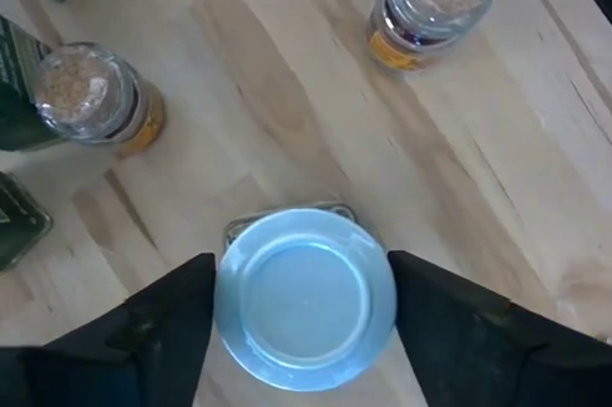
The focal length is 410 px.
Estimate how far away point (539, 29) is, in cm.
19.9
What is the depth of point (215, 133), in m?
0.207
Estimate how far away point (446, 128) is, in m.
0.201
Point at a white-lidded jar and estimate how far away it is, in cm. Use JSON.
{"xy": [304, 298], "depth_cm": 9.4}
